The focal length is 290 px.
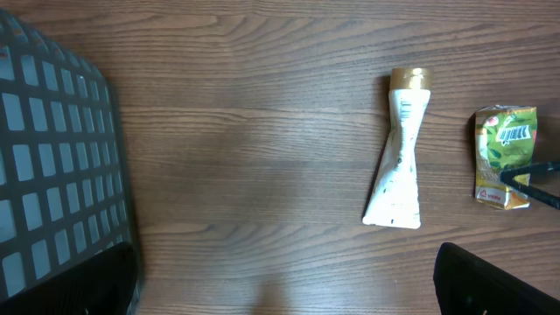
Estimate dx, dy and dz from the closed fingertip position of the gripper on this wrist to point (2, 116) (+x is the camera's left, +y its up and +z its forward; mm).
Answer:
(190, 62, 98)

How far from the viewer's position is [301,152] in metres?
0.395

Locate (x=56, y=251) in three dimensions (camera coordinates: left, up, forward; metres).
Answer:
(0.181, -0.075, 0.226)

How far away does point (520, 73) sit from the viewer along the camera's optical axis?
0.388 metres

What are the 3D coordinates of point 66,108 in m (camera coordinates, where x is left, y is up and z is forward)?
(0.201, 0.046, 0.263)

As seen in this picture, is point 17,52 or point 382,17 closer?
point 17,52

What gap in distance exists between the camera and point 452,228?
405 mm

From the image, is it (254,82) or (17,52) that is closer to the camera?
(17,52)

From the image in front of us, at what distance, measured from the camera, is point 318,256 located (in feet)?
1.335

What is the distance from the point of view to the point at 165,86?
0.387m

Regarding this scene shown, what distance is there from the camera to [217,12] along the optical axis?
38.0cm

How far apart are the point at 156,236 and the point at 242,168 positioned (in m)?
0.159

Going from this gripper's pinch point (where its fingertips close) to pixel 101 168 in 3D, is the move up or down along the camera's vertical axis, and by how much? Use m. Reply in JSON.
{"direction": "up", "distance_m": 0.023}

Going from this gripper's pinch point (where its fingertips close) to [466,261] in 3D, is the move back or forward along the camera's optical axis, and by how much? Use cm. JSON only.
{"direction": "back", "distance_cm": 1.8}

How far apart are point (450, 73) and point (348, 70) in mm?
140

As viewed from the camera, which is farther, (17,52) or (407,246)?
(407,246)

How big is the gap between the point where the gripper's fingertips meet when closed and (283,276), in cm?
34.2

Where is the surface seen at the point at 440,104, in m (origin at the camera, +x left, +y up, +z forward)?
(-0.220, 0.075, 0.391)

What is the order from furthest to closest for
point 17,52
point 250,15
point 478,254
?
point 478,254 > point 250,15 > point 17,52

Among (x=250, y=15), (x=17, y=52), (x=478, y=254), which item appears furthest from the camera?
(x=478, y=254)

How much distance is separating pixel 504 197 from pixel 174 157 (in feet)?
1.432

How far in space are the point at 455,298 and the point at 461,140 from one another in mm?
378

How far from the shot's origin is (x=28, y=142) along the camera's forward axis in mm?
212

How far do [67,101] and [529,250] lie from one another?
1.999 ft

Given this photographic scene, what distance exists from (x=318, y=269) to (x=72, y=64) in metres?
0.387

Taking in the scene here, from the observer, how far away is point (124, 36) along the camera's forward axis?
0.382m

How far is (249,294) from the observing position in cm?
41.1
